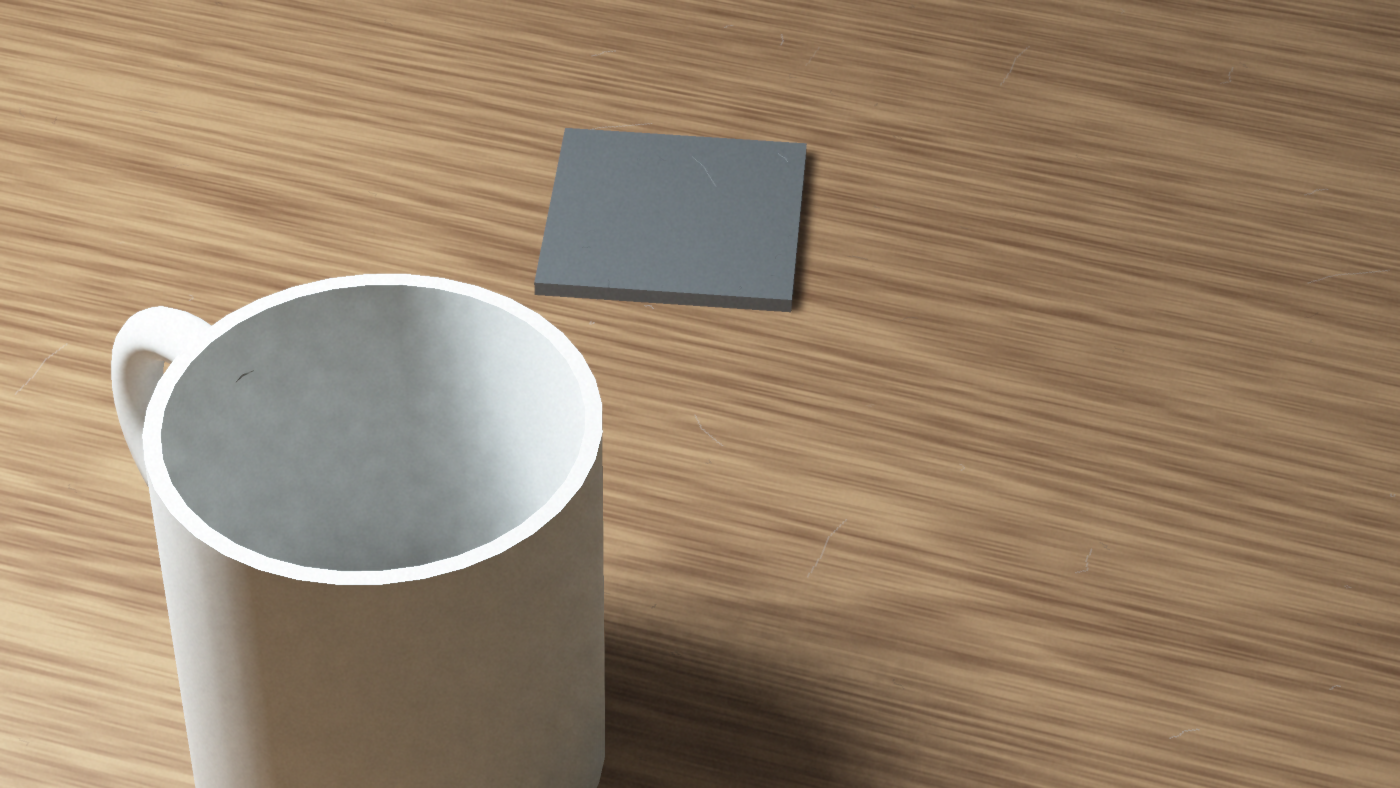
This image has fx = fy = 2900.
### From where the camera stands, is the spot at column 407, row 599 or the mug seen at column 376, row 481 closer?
spot at column 407, row 599

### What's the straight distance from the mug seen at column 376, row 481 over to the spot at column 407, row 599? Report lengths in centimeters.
8.7

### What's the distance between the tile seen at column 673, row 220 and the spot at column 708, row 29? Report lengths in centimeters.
8.2

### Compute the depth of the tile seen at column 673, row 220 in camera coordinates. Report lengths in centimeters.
66.6

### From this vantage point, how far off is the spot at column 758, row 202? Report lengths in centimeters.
67.2

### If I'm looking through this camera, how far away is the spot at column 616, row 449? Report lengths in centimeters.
61.4

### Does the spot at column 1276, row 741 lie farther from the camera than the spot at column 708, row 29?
No

